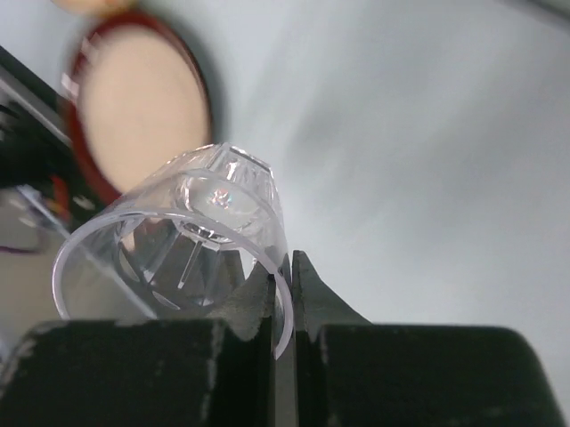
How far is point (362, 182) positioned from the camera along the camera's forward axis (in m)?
0.27

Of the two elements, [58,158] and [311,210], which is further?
[58,158]

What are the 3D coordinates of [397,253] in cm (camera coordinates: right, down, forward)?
(8.6, 2.9, 27.4)

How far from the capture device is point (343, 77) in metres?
0.26

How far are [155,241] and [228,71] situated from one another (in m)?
0.19

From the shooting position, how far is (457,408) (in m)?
0.03

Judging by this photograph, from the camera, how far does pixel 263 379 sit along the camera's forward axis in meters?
0.06

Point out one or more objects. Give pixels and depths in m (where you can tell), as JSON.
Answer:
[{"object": "clear glass", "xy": [177, 258]}, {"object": "dark-red-rimmed cream dish", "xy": [134, 98], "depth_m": 0.333}]

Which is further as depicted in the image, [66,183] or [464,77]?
[66,183]

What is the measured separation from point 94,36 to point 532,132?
37.8cm

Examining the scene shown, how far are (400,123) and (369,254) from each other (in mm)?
106

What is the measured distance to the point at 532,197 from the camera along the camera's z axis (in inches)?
8.91

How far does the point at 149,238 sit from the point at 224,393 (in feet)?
0.46

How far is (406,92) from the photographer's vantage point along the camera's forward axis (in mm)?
241

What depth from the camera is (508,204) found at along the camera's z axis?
233mm

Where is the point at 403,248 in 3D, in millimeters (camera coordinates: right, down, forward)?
(89, 26, 271)

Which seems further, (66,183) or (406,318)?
(66,183)

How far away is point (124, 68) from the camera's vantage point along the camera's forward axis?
32.9 cm
